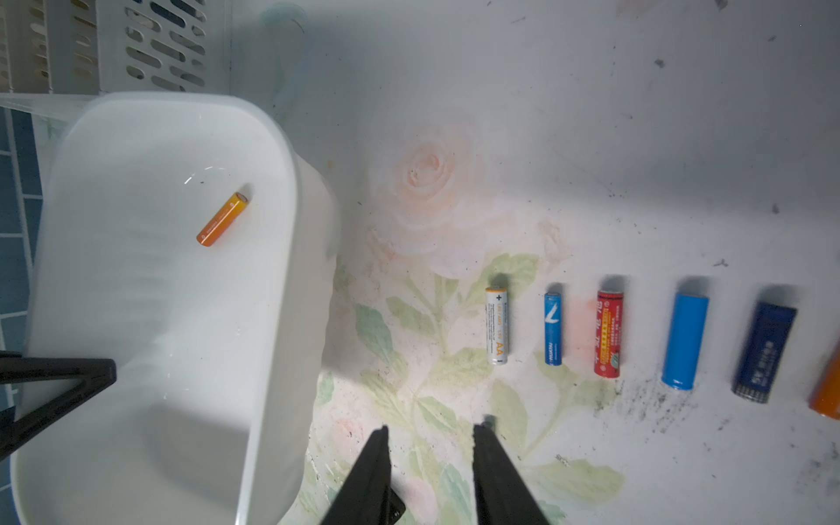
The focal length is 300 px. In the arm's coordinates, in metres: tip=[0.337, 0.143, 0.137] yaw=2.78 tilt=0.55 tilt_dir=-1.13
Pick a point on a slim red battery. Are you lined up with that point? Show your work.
Slim red battery: at (610, 301)
Going straight down, the gripper lands at: (424, 438)
Error right in the picture ≈ 0.068 m
Error up in the picture ≈ 0.028 m
Picture right, in the arm's axes = (cos(yaw), sin(yaw)) = (cos(2.78), sin(2.78)) = (-0.935, 0.354)
Picture up, in the arm's axes = (-sin(yaw), cos(yaw)) = (-0.354, -0.935)
Move = error right × picture right + error up × picture up = 0.068 × (-0.935, 0.354) + 0.028 × (-0.354, -0.935) = (-0.073, -0.002) m
New position = tip + move = (0.337, 0.143) + (-0.073, -0.002) = (0.264, 0.141) m
Distance to move = √((-0.073)² + (-0.002)²) = 0.073 m
Lined up (within 0.02 m)? 0.073 ≥ 0.02, so no
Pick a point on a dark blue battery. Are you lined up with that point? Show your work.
Dark blue battery: at (552, 298)
Going straight down, the gripper lands at: (424, 438)
Error right in the picture ≈ 0.036 m
Error up in the picture ≈ 0.026 m
Picture right, in the arm's axes = (cos(yaw), sin(yaw)) = (cos(2.78), sin(2.78)) = (-0.935, 0.354)
Picture up, in the arm's axes = (-sin(yaw), cos(yaw)) = (-0.354, -0.935)
Move = error right × picture right + error up × picture up = 0.036 × (-0.935, 0.354) + 0.026 × (-0.354, -0.935) = (-0.043, -0.012) m
New position = tip + move = (0.337, 0.143) + (-0.043, -0.012) = (0.294, 0.131) m
Distance to move = √((-0.043)² + (-0.012)²) = 0.045 m
Lined up (within 0.02 m)? 0.045 ≥ 0.02, so no
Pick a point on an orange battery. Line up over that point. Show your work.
Orange battery: at (234, 204)
Going straight down, the gripper lands at: (424, 438)
Error right in the picture ≈ -0.199 m
Error up in the picture ≈ 0.084 m
Picture right, in the arm's axes = (cos(yaw), sin(yaw)) = (cos(2.78), sin(2.78)) = (-0.935, 0.354)
Picture up, in the arm's axes = (-sin(yaw), cos(yaw)) = (-0.354, -0.935)
Move = error right × picture right + error up × picture up = -0.199 × (-0.935, 0.354) + 0.084 × (-0.354, -0.935) = (0.156, -0.149) m
New position = tip + move = (0.337, 0.143) + (0.156, -0.149) = (0.493, -0.006) m
Distance to move = √(0.156² + (-0.149)²) = 0.216 m
Lined up to begin with (within 0.02 m)? 0.216 ≥ 0.02, so no
